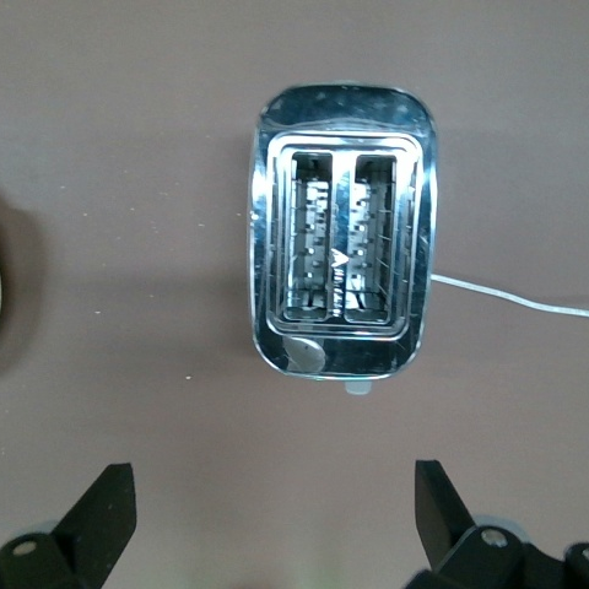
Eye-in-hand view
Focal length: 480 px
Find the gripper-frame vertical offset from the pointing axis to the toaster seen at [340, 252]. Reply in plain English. The gripper's vertical error to the toaster seen at [340, 252], expressed in its own frame, is 6.9cm up.
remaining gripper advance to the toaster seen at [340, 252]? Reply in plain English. Along where the gripper points, the separation between its tips and the toaster seen at [340, 252] is 24.3cm.
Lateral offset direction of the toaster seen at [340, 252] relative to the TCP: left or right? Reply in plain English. The toaster seen at [340, 252] lies to the gripper's right.
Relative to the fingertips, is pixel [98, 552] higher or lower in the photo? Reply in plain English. Pixel [98, 552] is lower in the photo.
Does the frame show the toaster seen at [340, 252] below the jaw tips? No.
